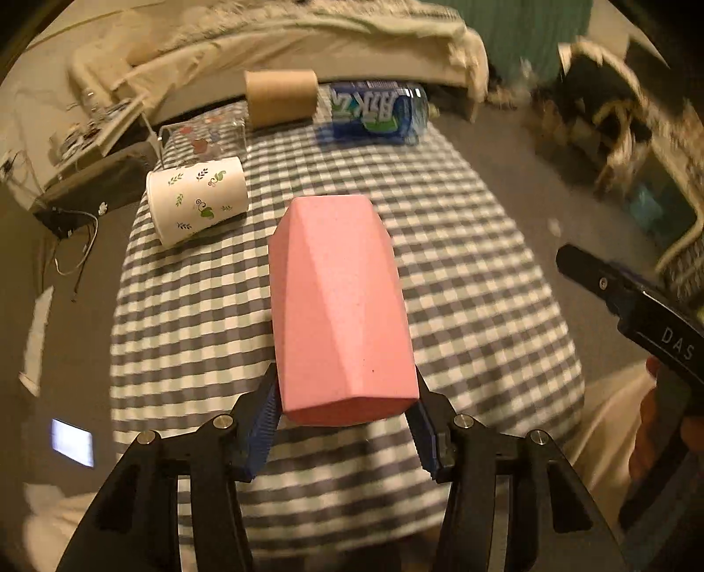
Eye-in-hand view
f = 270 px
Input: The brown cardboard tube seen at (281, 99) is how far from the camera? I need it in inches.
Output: 9.8 in
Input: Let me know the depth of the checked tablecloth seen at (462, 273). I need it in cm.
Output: 19.9 cm
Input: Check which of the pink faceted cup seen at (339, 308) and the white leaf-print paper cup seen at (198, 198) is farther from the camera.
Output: the white leaf-print paper cup
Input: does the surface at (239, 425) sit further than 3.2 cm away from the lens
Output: yes
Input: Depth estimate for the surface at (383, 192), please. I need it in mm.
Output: 237 mm
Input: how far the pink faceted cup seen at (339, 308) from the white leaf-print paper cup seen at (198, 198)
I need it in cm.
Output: 16.0 cm
